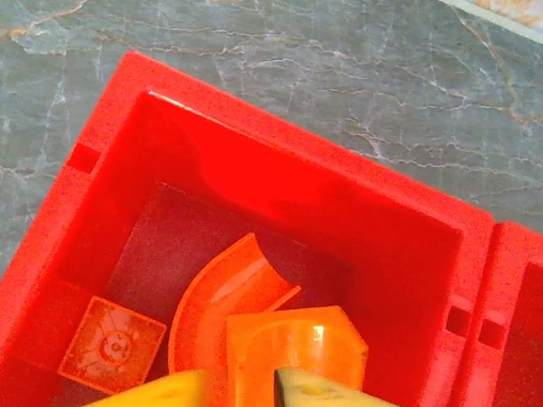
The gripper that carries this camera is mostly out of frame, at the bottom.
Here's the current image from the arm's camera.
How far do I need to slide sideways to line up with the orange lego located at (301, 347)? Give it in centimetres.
Roughly 1.9 centimetres to the right.
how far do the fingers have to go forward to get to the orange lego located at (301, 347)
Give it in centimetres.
Around 2.9 centimetres forward.
